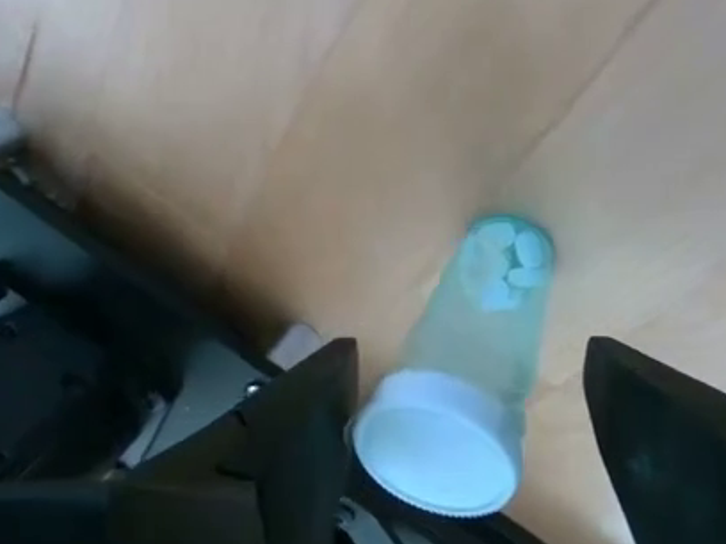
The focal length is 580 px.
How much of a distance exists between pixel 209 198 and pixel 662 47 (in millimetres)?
117

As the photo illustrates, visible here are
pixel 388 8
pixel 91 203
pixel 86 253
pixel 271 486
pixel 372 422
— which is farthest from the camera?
pixel 91 203

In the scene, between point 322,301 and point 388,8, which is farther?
point 322,301

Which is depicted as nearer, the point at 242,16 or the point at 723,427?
the point at 723,427

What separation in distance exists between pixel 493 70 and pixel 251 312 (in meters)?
0.107

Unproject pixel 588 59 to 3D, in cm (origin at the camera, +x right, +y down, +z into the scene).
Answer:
(4.2, -4.0, 10.4)

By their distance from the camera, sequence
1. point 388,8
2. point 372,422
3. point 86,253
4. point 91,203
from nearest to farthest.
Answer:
1. point 372,422
2. point 388,8
3. point 86,253
4. point 91,203

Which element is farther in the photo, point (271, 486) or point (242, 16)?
point (242, 16)

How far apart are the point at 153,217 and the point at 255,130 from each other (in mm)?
52

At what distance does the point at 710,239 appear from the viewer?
0.371ft

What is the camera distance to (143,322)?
0.165 metres

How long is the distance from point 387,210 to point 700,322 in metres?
0.077

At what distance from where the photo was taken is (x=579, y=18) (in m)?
0.101

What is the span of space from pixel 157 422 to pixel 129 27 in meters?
0.116

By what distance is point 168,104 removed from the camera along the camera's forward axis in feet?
0.492

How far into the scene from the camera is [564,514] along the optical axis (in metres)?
0.181

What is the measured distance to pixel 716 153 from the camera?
4.07 inches

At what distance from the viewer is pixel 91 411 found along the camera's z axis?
0.514 feet

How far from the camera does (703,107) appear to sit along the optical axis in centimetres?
10.0

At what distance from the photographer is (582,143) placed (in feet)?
0.370

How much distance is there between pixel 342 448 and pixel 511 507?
120 mm

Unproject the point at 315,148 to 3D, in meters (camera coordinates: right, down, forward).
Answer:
(-0.011, -0.030, 0.140)

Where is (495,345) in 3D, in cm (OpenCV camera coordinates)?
(2.3, 1.3, 10.0)
